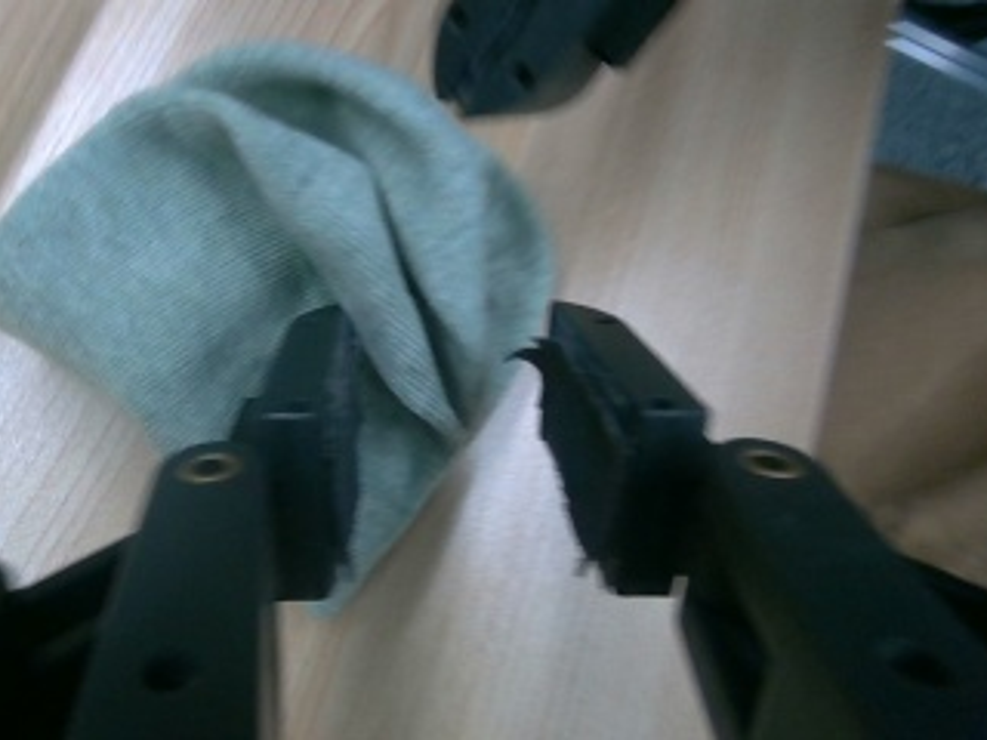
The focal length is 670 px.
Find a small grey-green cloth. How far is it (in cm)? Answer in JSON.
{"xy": [279, 192], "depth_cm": 9.1}
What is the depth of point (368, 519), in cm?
10.7
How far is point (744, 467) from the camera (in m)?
0.071
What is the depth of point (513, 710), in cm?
12.4
